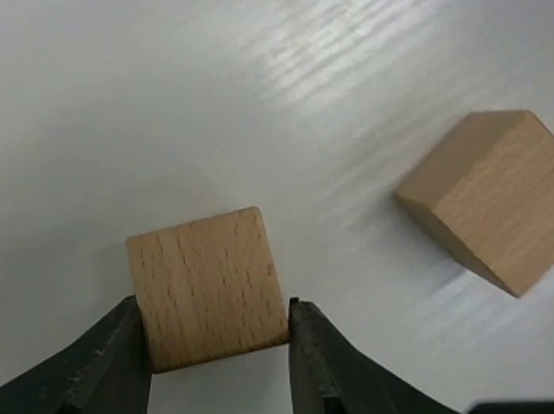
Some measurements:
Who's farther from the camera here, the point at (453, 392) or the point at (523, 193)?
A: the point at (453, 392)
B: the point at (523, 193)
A
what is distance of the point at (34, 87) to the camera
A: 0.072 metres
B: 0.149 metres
B
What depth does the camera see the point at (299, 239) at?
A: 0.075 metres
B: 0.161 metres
B
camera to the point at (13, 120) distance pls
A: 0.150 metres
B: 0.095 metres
A
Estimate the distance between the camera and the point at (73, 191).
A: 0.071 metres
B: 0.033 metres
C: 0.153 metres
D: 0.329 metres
C
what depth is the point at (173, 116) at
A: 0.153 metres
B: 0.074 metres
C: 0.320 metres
A
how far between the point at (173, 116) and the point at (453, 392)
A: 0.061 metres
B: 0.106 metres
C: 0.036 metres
B
